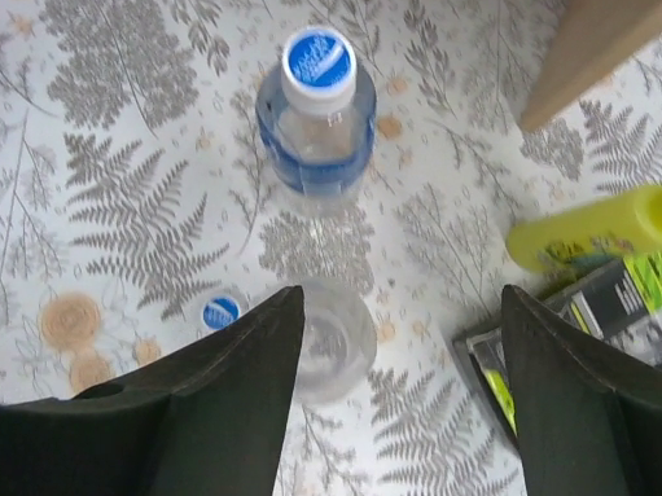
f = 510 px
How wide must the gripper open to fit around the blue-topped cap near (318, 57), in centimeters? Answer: 2.8
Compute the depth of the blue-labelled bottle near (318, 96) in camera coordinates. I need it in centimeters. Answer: 19.9
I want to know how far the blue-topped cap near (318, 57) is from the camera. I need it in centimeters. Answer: 20.0
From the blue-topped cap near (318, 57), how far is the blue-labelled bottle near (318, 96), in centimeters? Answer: 1.6
